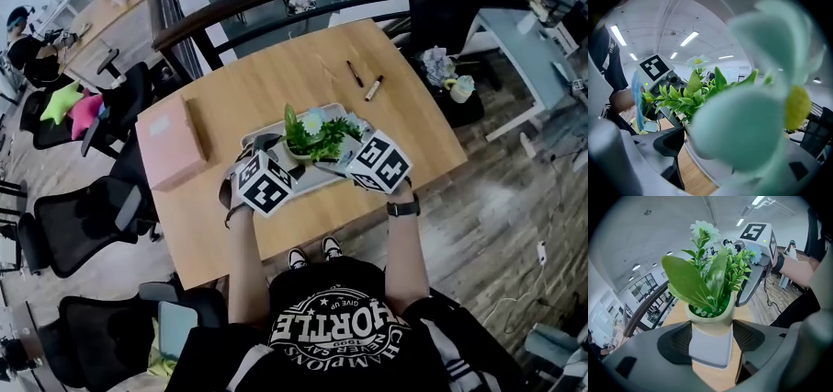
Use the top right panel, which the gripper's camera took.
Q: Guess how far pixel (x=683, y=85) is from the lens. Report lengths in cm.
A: 16.8cm
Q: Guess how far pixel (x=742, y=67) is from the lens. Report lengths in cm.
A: 413.7cm
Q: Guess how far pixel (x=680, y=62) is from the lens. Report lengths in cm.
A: 462.6cm
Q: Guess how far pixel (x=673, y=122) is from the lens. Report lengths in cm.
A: 11.5cm
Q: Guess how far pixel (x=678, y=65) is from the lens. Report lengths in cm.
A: 459.7cm
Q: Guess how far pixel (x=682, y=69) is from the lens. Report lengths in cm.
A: 512.8cm
